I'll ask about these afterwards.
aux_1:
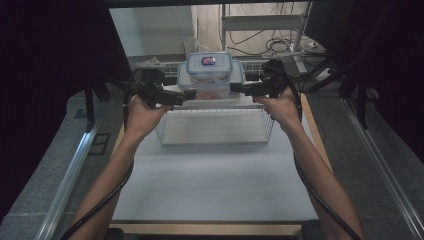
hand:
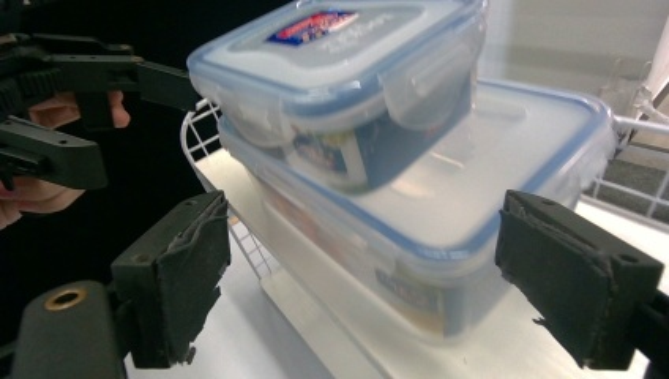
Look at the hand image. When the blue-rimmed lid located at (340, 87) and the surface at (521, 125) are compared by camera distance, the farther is the surface at (521, 125).
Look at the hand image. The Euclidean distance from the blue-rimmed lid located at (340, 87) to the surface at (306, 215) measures 8.7 cm.
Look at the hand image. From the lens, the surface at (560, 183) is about 13.3 cm away.
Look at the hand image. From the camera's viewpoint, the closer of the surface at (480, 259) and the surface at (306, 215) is the surface at (480, 259).
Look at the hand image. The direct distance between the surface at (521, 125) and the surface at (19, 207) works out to 28.9 cm.
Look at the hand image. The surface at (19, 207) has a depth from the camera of 21.2 cm.
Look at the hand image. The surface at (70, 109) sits 23.1 cm from the camera.
